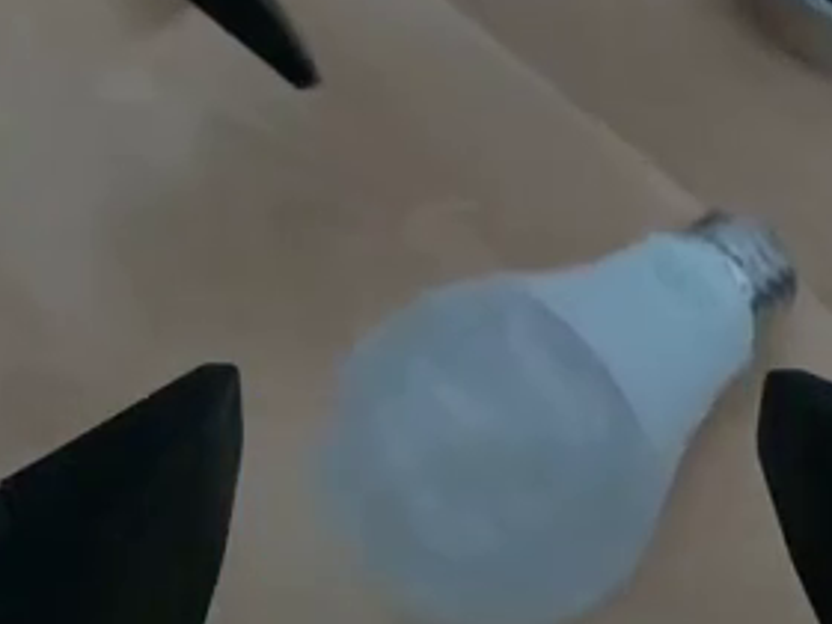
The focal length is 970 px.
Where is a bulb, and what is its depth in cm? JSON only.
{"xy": [533, 384], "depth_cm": 14.6}
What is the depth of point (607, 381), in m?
0.145
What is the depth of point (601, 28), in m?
0.247
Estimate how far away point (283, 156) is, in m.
0.240
